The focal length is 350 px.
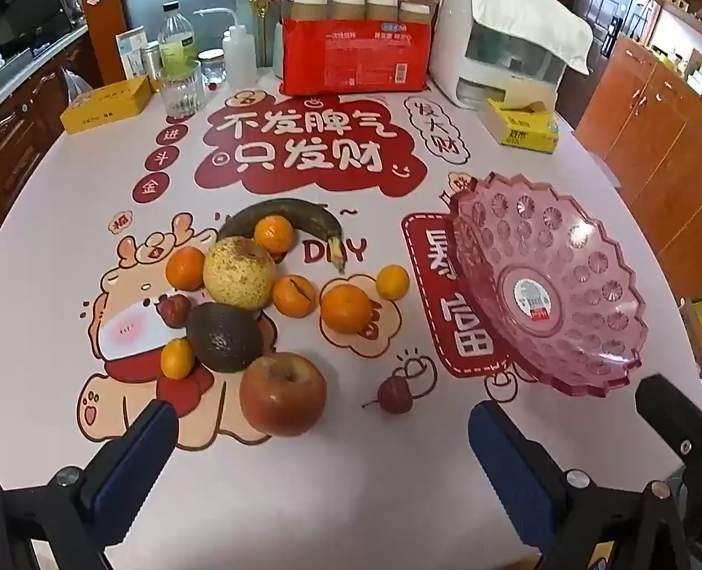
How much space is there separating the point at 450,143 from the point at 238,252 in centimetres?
41.1

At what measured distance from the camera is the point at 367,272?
0.365 metres

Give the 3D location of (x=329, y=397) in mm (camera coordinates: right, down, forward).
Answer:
(-18, 98, 290)

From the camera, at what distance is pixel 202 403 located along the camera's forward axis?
270 millimetres

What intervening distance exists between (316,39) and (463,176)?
329 millimetres

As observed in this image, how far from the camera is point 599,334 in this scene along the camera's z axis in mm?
325

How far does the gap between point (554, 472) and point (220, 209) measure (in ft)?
1.349

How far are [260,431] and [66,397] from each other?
208mm

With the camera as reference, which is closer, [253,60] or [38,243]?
[38,243]

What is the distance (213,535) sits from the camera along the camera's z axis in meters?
0.210

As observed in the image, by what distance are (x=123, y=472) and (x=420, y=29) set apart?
70.9 centimetres

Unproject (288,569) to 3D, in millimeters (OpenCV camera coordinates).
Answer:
(-44, 226, 204)

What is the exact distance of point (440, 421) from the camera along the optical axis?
0.288 metres

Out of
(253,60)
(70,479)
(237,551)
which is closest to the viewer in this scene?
(70,479)

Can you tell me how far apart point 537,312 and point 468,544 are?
0.846 ft

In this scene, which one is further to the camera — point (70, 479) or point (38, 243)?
point (38, 243)

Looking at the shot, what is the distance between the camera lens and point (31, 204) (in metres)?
0.378

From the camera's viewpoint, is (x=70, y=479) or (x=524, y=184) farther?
(x=524, y=184)

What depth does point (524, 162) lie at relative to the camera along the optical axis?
0.537 meters

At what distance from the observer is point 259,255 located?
306 millimetres

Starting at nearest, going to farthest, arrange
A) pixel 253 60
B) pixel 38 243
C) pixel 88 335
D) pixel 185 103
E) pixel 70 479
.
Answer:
1. pixel 70 479
2. pixel 88 335
3. pixel 38 243
4. pixel 185 103
5. pixel 253 60

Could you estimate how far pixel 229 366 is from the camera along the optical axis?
0.263m

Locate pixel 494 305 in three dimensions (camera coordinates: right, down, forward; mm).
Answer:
(148, 20, 337)
